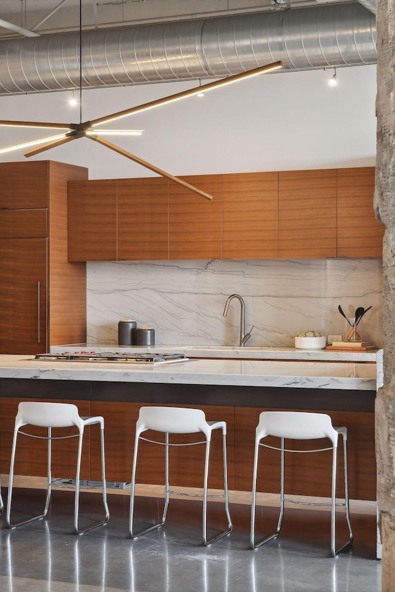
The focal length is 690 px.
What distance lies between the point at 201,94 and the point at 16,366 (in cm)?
316

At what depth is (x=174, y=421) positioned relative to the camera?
3.67 metres

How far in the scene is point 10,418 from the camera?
4.62 m

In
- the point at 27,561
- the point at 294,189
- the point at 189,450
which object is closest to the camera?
the point at 27,561

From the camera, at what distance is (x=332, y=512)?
345 centimetres

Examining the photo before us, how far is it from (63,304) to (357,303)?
2.60 meters

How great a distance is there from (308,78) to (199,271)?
76.5 inches

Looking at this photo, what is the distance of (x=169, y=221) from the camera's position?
6066 millimetres

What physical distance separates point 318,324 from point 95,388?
93.4 inches

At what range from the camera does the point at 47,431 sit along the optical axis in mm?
4457

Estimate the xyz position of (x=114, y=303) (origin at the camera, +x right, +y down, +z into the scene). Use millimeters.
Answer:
(-793, 68, 6629)

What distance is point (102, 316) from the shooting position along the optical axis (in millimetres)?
6645

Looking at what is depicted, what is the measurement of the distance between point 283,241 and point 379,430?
14.3ft

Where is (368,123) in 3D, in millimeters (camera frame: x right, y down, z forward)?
(1452, -1467, 5883)

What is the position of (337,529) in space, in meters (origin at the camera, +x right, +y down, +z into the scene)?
(0.79, 1.31, 3.90)

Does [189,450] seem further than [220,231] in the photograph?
No

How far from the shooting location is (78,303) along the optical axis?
6.54 m

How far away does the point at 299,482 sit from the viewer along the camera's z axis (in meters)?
3.98

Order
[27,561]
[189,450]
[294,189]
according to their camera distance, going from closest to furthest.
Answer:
[27,561] → [189,450] → [294,189]

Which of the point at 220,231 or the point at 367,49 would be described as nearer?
the point at 367,49

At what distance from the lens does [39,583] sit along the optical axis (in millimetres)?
3197

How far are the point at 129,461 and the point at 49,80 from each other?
2.95 m

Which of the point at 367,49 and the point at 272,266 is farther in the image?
the point at 272,266
